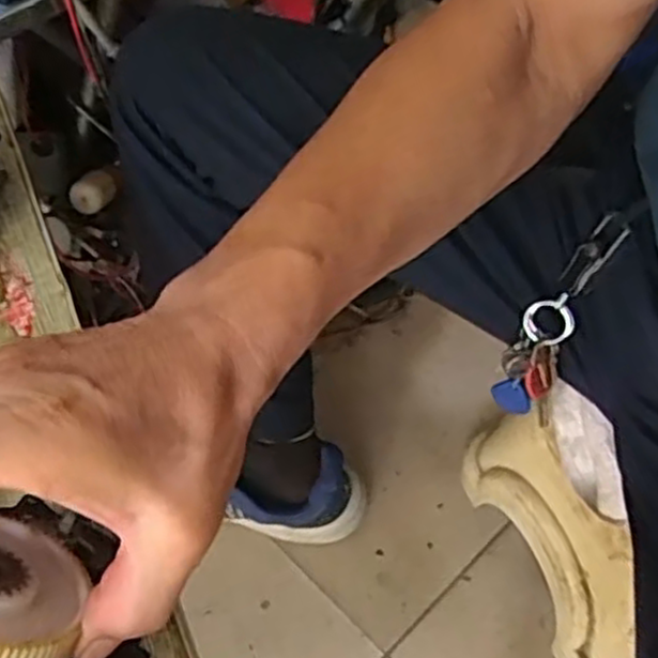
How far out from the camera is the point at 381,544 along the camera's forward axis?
34.03 inches

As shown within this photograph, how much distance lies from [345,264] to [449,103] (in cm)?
9.9

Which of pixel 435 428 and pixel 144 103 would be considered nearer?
pixel 144 103

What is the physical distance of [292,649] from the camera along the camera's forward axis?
0.800 m

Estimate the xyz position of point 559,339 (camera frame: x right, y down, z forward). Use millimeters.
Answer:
(153, 8, 538)

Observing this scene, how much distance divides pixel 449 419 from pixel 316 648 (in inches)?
11.92

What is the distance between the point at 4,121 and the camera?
567 mm

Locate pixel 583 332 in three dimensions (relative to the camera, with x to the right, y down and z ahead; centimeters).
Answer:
(16.6, 0.3, 52.9)

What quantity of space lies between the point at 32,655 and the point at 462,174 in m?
0.268

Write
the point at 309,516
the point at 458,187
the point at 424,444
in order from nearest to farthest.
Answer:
the point at 458,187
the point at 309,516
the point at 424,444

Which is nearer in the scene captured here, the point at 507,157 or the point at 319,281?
the point at 319,281

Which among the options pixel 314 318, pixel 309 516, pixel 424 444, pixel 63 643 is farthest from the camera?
pixel 424 444

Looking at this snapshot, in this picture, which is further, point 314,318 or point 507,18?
point 507,18

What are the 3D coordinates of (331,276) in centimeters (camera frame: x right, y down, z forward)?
(0.0, -2.1, 32.4)

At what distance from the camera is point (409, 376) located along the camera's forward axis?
0.945 metres

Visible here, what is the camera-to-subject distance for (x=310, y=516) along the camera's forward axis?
2.647ft

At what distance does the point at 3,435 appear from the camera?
0.776 feet

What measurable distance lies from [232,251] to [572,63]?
0.193 m

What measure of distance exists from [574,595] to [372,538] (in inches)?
8.93

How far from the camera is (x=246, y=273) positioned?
31.5 centimetres

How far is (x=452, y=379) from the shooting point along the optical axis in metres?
0.951

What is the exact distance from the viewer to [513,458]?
0.775 meters

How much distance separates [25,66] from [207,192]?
46.9 cm
